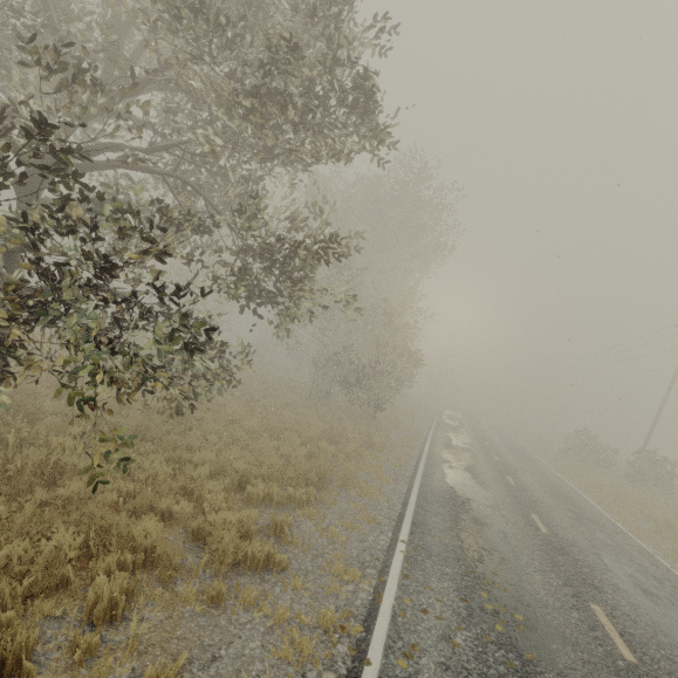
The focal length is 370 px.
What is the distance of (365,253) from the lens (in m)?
26.5

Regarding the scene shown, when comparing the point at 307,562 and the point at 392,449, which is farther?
the point at 392,449

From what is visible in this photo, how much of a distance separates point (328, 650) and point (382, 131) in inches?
327

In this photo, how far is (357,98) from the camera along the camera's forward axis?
6870mm

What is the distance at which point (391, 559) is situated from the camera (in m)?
7.18

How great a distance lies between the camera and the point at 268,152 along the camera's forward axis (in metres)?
8.83

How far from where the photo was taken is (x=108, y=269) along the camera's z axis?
4589mm

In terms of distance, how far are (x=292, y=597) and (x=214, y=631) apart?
129 centimetres

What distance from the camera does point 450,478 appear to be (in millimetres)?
13938

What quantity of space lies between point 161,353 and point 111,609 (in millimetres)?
3042

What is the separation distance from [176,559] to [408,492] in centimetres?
794

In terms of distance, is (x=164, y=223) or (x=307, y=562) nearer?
(x=307, y=562)

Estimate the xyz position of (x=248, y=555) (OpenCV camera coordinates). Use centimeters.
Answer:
(-139, 334, 583)

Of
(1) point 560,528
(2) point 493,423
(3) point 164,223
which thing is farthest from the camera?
(2) point 493,423

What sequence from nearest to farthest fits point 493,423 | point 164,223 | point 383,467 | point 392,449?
point 164,223 → point 383,467 → point 392,449 → point 493,423

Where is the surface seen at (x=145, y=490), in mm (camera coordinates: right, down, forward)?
(-3709, 2897, 7219)

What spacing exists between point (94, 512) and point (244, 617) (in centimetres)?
268

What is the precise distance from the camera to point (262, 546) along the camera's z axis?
19.6 ft

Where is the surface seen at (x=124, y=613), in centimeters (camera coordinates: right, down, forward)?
(-256, 327, 451)

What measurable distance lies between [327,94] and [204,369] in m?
6.62

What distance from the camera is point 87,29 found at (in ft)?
30.3

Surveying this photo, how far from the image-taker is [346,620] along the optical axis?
17.7 ft

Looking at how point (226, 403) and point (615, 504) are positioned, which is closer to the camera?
point (226, 403)
